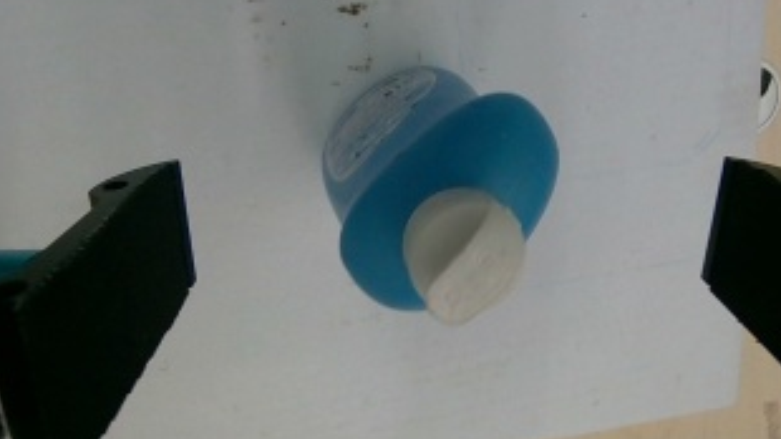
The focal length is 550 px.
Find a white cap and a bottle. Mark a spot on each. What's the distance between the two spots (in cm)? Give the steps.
White cap: at (464, 240), depth ~ 13.7 cm
Bottle: at (442, 152), depth ~ 16.7 cm
Gap across the image ~ 2.2 cm
Depth gap = 16.7 - 13.7 = 3.0 cm
Distance = sqrt(gap across the image**2 + depth gap**2) = sqrt(2.2**2 + 3.0**2) = 3.7 cm
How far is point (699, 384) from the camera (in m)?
0.41
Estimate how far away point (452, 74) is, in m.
0.31
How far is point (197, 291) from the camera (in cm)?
33.5
